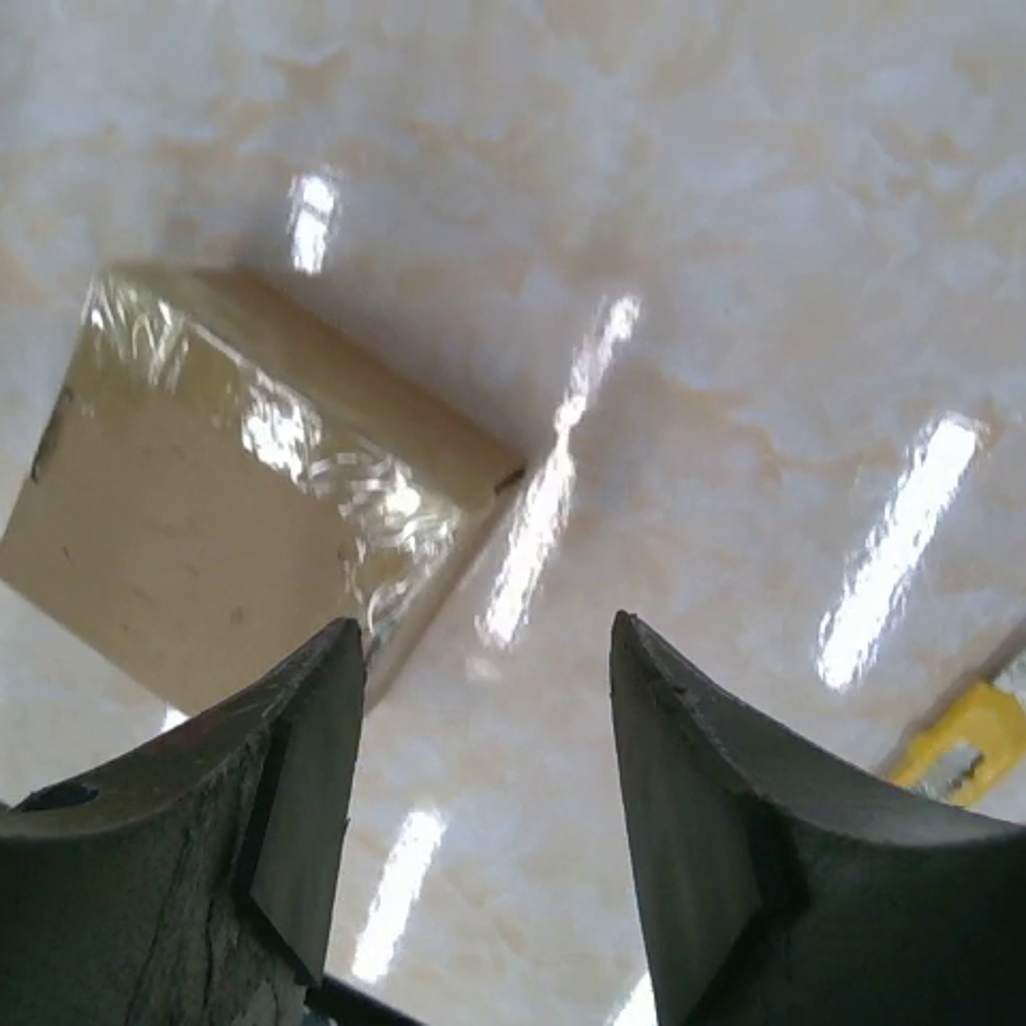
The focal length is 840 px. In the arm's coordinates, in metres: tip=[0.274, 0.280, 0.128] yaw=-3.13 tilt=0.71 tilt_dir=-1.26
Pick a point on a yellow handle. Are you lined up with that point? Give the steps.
Yellow handle: pixel (986, 721)
Going straight down, the gripper lands at: (583, 515)
Gap right in the picture ~ 0.117 m
Gap up in the picture ~ -0.052 m
Picture right, in the arm's axes = (cos(yaw), sin(yaw)) = (cos(-3.13), sin(-3.13)) = (-1.000, -0.012)
Picture up, in the arm's axes = (-sin(yaw), cos(yaw)) = (0.012, -1.000)
Move = gap right * picture right + gap up * picture up = 0.117 * (-1.000, -0.012) + (-0.052) * (0.012, -1.000) = (-0.118, 0.051) m
Target = tip + move = (0.274, 0.280) + (-0.118, 0.051) = (0.156, 0.331) m
Distance to move = sqrt((-0.118)**2 + 0.051**2) = 0.129 m
Lined up (within 0.02 m)? 0.129 >= 0.02, so no
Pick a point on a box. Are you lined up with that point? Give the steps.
Box: pixel (240, 486)
Going straight down, the gripper lands at: (583, 515)
Gap right in the picture ~ -0.080 m
Gap up in the picture ~ 0.015 m
Picture right, in the arm's axes = (cos(yaw), sin(yaw)) = (cos(-3.13), sin(-3.13)) = (-1.000, -0.012)
Picture up, in the arm's axes = (-sin(yaw), cos(yaw)) = (0.012, -1.000)
Move = gap right * picture right + gap up * picture up = -0.080 * (-1.000, -0.012) + 0.015 * (0.012, -1.000) = (0.080, -0.014) m
Target = tip + move = (0.274, 0.280) + (0.080, -0.014) = (0.354, 0.266) m
Distance to move = sqrt(0.080**2 + (-0.014)**2) = 0.081 m
Lined up (within 0.02 m)? 0.081 >= 0.02, so no
